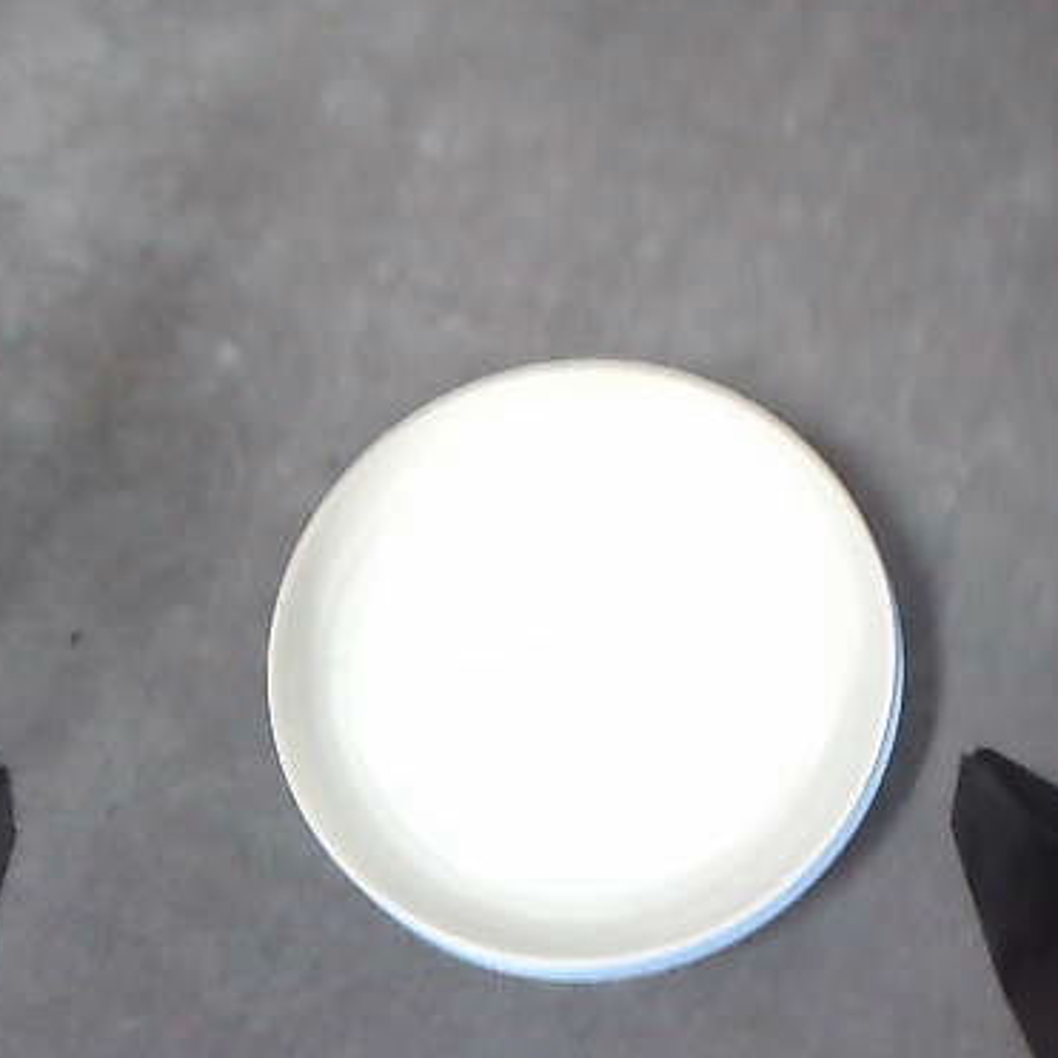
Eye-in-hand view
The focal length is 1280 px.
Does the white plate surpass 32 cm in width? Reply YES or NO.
NO.
